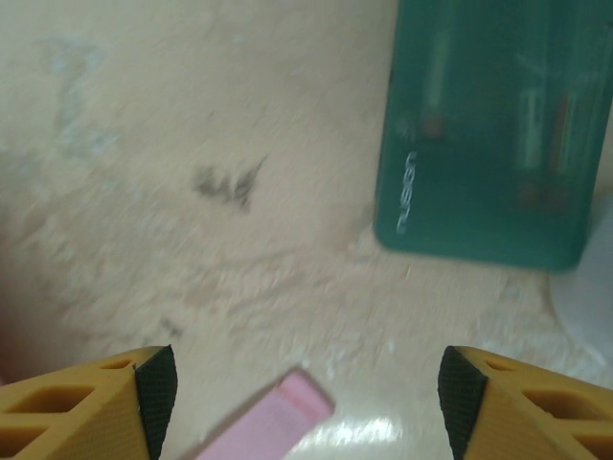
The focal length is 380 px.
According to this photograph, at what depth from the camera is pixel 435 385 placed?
16.1cm

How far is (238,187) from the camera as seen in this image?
0.531 ft

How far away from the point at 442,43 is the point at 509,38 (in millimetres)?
20

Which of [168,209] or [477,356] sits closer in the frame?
[477,356]

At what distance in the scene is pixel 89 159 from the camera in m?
0.17

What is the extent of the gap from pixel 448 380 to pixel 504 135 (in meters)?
0.08

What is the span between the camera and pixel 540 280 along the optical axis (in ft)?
0.49

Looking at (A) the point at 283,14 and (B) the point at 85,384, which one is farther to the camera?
(A) the point at 283,14

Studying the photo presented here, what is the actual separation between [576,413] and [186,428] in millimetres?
172

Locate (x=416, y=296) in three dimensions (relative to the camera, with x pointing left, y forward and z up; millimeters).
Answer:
(-45, 157, -28)

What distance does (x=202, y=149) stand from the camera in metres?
0.16

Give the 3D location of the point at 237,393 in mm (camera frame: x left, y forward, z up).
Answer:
(34, 176, -78)

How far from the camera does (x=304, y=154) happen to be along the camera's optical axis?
0.511ft

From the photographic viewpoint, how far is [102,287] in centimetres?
17.9

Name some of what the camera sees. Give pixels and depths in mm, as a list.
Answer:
- pencil case (488, 144): 123 mm

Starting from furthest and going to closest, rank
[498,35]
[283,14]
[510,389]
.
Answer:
[283,14], [498,35], [510,389]

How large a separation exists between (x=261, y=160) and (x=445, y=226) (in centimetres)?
7.9

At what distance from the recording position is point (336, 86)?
15.0 cm
